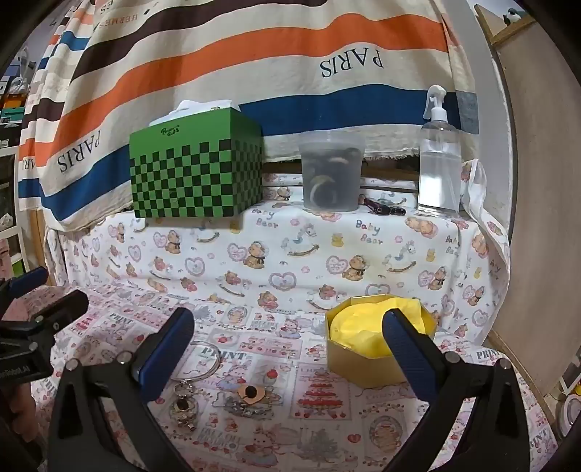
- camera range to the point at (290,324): 27.8cm
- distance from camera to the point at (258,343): 24.3cm
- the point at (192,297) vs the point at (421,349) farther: the point at (192,297)
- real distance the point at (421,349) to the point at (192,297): 33.6cm
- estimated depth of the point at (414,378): 6.5cm
